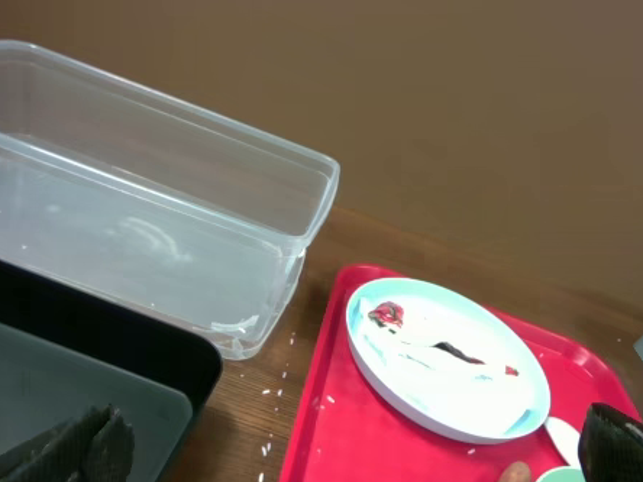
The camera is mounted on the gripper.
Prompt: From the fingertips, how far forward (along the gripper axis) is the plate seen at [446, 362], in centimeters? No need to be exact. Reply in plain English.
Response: The gripper's remaining advance to be level with the plate seen at [446, 362] is 26 cm.

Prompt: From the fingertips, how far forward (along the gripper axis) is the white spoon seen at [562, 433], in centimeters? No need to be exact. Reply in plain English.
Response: The gripper's remaining advance to be level with the white spoon seen at [562, 433] is 21 cm.

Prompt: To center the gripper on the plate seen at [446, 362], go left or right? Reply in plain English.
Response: With respect to the fingers, the plate seen at [446, 362] is located on the right.

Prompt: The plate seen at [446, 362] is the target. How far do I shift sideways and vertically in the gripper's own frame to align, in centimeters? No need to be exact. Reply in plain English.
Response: The alignment correction needed for the plate seen at [446, 362] in the gripper frame is 8 cm right and 19 cm down.

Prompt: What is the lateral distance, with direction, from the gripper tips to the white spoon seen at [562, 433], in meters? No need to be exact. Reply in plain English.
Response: To line the gripper up with the white spoon seen at [562, 433], it needs to move 0.17 m right.

